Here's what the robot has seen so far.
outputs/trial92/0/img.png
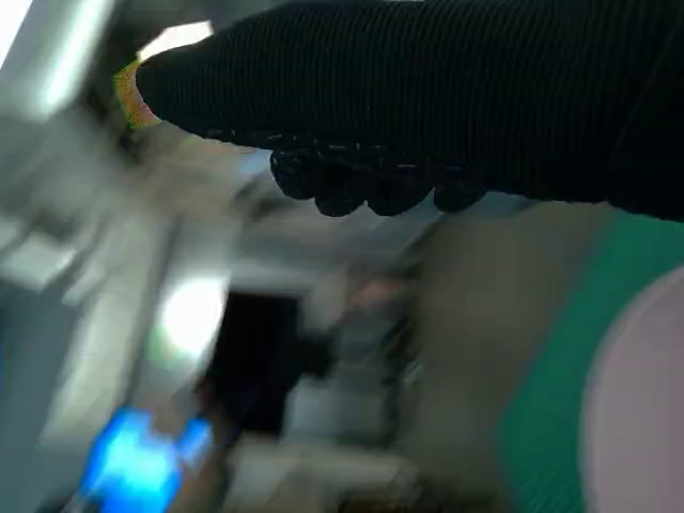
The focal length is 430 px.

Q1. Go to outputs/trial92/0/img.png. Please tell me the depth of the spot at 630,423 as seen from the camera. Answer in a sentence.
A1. The depth of the spot at 630,423 is 237 millimetres.

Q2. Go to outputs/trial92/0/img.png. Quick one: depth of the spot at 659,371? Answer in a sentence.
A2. Along the camera's viewing axis, the spot at 659,371 is 233 millimetres out.

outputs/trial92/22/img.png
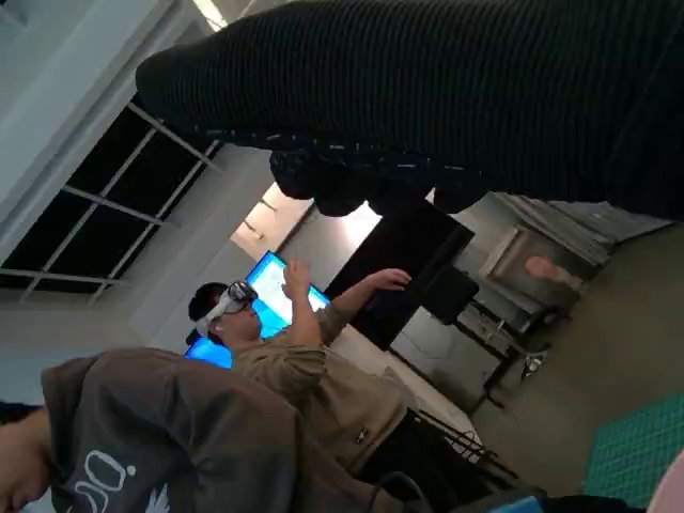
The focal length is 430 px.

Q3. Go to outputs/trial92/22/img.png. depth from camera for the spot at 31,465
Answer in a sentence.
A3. The distance between the lens and the spot at 31,465 is 572 millimetres.

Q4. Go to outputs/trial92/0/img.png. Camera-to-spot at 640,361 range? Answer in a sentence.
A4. The distance from the camera to the spot at 640,361 comes out to 235 millimetres.

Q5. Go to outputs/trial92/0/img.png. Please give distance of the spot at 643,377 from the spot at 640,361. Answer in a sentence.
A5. The estimated distance from the spot at 640,361 to the spot at 643,377 is 10 millimetres.

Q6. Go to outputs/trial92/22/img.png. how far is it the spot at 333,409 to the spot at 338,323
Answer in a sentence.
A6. Between the spot at 333,409 and the spot at 338,323, the distance is 283 millimetres.

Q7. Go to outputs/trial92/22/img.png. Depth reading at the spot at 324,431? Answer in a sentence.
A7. From the lens, the spot at 324,431 is about 998 millimetres away.

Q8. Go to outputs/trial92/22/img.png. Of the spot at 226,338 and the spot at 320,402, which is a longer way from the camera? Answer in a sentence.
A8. Of the spot at 226,338 and the spot at 320,402, the one with the larger depth is the spot at 226,338.

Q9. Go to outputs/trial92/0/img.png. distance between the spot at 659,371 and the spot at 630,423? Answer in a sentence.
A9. Taking depth into account, the spot at 659,371 and the spot at 630,423 are 33 millimetres apart.

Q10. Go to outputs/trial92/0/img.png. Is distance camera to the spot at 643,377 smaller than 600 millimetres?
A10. Yes.

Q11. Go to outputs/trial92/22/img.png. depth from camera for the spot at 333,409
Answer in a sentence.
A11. The distance from the camera to the spot at 333,409 comes out to 1039 millimetres.

